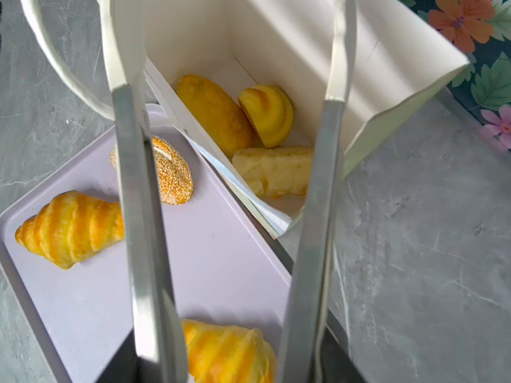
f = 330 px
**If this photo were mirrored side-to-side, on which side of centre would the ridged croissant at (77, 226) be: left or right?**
Right.

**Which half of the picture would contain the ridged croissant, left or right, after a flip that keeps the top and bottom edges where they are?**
Right.

